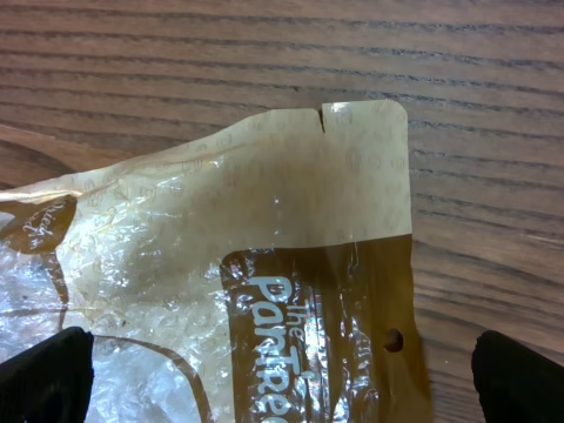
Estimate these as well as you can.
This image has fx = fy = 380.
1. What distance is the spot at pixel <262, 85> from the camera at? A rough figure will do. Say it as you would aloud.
thirteen centimetres
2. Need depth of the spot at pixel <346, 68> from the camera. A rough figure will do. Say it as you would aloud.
twelve centimetres
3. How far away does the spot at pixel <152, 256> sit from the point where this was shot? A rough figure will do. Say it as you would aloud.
eleven centimetres
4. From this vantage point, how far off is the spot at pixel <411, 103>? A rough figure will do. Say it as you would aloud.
twelve centimetres
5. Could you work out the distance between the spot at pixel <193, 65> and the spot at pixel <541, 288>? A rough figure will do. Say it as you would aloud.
fourteen centimetres
